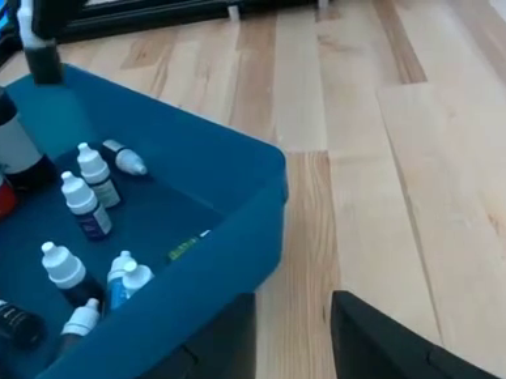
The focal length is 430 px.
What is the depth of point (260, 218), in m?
0.209
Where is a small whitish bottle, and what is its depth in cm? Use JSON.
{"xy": [96, 175], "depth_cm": 28.7}
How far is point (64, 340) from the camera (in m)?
0.214
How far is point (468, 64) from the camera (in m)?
0.360
